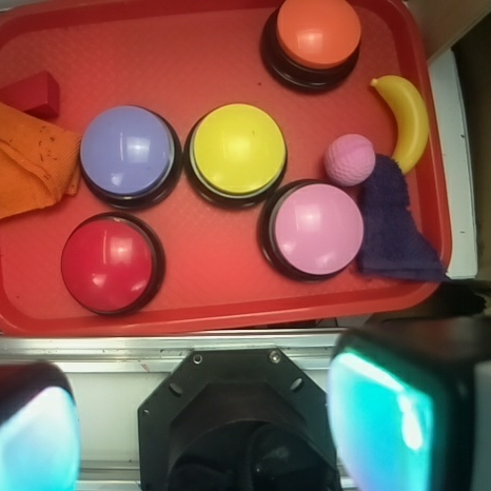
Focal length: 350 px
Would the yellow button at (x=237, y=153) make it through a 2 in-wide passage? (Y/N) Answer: N.
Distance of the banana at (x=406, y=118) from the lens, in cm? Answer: 29
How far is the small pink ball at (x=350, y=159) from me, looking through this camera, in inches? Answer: 11
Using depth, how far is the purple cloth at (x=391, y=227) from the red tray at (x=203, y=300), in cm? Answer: 17
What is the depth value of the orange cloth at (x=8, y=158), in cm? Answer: 27
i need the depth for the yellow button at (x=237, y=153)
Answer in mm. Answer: 265
